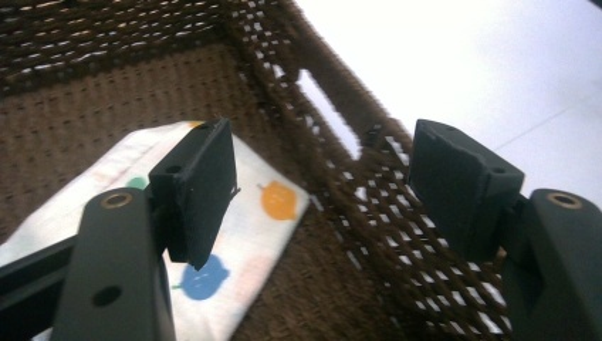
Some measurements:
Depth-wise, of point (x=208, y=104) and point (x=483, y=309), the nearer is point (x=483, y=309).
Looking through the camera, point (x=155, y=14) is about 0.283m away.
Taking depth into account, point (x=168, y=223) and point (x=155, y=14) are 0.277m apart.
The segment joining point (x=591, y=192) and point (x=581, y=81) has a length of 0.185m.
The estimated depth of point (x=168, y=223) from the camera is 0.078m.
